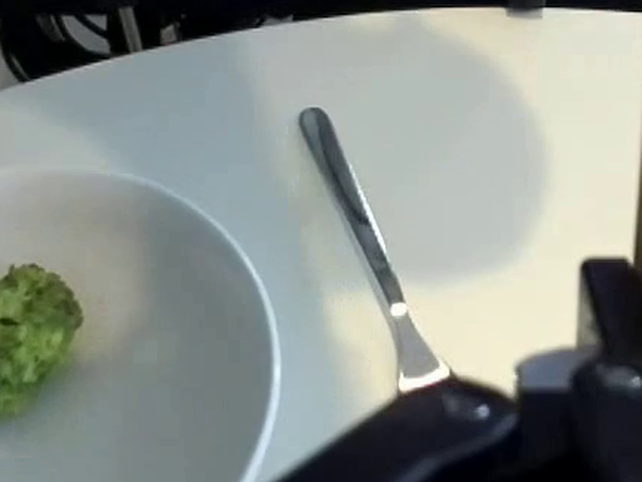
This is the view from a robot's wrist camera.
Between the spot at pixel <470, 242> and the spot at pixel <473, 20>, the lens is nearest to the spot at pixel <470, 242>.
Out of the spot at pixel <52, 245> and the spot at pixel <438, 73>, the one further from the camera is the spot at pixel <438, 73>.
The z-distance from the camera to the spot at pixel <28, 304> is 41.1 centimetres.
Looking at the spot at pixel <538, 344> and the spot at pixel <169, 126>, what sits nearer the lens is the spot at pixel <538, 344>.
